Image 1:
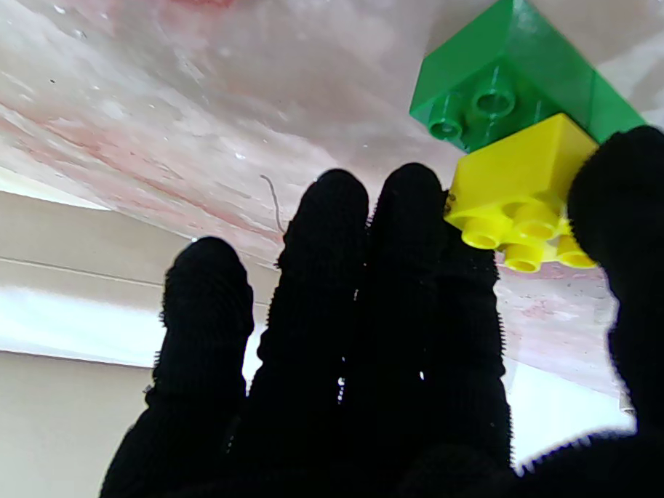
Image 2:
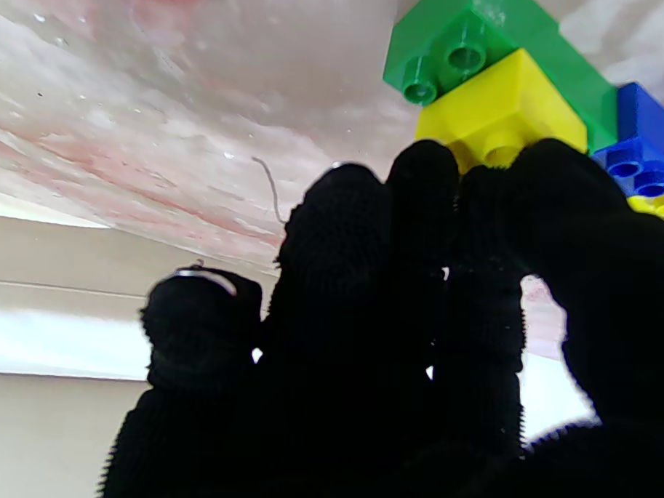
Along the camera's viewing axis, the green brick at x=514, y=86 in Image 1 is 8.8 cm out.
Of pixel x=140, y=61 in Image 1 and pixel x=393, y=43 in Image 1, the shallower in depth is pixel x=393, y=43 in Image 1.
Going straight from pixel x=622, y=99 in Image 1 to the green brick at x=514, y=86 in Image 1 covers 4.2 cm.
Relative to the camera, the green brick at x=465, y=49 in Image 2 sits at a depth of 9.4 cm.
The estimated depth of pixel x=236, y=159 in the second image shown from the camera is 22.1 cm.
